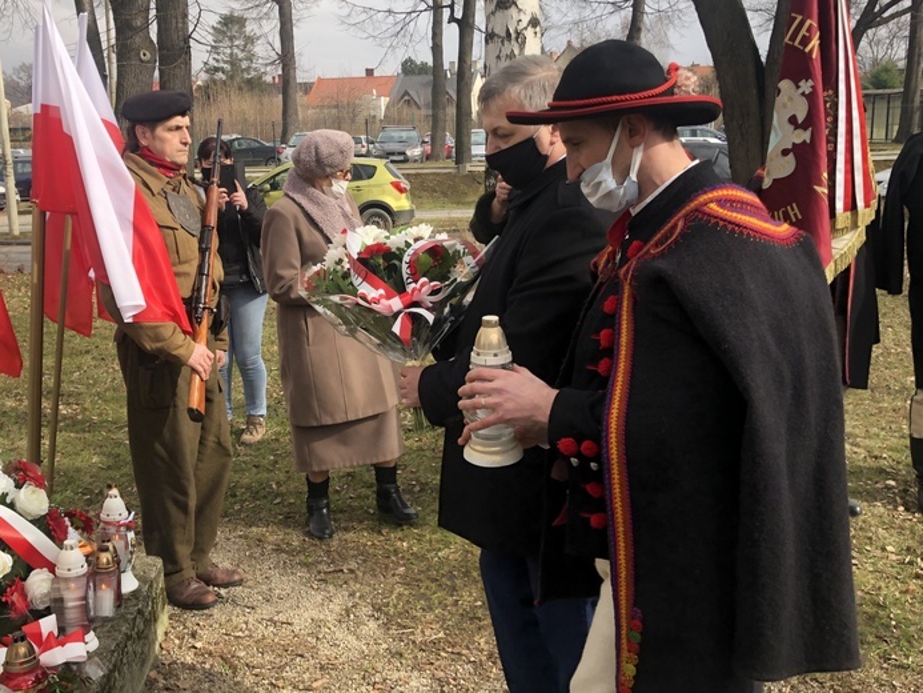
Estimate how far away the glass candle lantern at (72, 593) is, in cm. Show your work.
Edges: (69, 539), (70, 632)
Physical size ≈ 29.9 cm
Size in the image = √((70 - 69)² + (632 - 539)²) = 93 px
Focal length ≈ 920 px
Distance from the camera = focal length × physical size / size in the image = 920 × 29.9 / 93 = 295.8 cm
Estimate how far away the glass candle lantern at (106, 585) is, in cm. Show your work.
Edges: (104, 542), (106, 619)
Physical size ≈ 26.5 cm
Size in the image = √((106 - 104)² + (619 - 542)²) = 77 px
Distance from the camera = focal length × physical size / size in the image = 920 × 26.5 / 77 = 316.6 cm
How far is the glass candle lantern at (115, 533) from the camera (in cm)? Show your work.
Edges: (114, 485), (121, 593)
Physical size ≈ 39.6 cm
Size in the image = √((121 - 114)² + (593 - 485)²) = 108 px
Distance from the camera = focal length × physical size / size in the image = 920 × 39.6 / 108 = 337.3 cm
